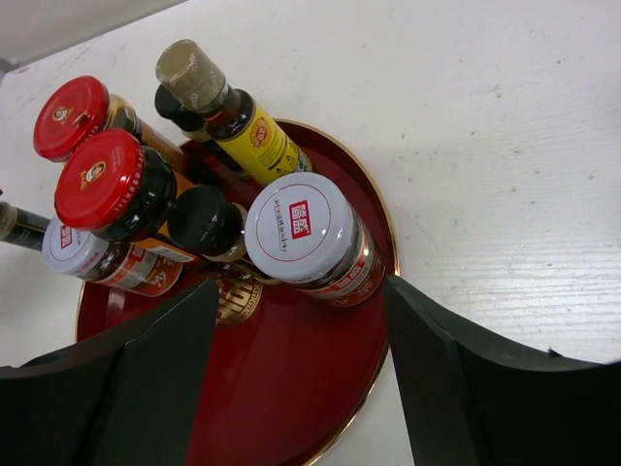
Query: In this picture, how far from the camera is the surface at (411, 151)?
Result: about 30.2 cm
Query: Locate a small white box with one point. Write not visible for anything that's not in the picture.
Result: not visible
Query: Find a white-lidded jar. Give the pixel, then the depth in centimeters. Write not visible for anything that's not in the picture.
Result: (303, 233), 20.1 cm
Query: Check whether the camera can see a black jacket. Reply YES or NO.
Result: NO
